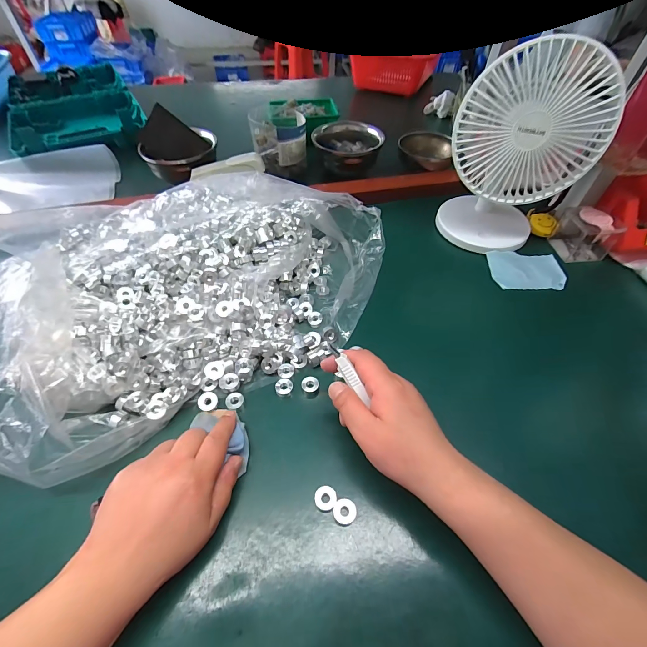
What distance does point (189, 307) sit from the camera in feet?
1.196

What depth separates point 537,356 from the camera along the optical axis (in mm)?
580

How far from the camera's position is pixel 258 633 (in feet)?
0.762

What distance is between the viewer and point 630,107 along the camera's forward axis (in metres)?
0.374

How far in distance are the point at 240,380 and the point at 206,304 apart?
106mm

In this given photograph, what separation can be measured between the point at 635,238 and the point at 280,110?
64.4 cm

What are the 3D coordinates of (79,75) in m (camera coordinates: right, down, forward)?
(-0.612, -0.624, 0.842)

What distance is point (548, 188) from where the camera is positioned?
41.5 cm

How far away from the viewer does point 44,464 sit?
25.5cm

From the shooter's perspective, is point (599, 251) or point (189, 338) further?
point (599, 251)

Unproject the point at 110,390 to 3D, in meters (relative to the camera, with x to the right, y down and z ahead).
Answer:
(-0.199, 0.063, 0.313)

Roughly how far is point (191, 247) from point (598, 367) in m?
0.571

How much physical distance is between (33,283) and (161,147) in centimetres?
36.0

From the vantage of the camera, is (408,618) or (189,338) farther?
(189,338)

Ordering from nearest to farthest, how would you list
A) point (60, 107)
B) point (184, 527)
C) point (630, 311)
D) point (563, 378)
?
point (184, 527), point (630, 311), point (563, 378), point (60, 107)

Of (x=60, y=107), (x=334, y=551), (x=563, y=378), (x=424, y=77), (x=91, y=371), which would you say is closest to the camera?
(x=334, y=551)

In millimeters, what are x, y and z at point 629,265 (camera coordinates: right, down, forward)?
(432, -83, 474)

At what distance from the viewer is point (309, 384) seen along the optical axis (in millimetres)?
348

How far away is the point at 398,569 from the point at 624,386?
38.4 cm

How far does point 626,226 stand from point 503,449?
0.433 metres

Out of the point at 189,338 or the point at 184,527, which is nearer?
the point at 184,527

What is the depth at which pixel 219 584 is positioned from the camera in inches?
9.80

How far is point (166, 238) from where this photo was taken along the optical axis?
16.57 inches
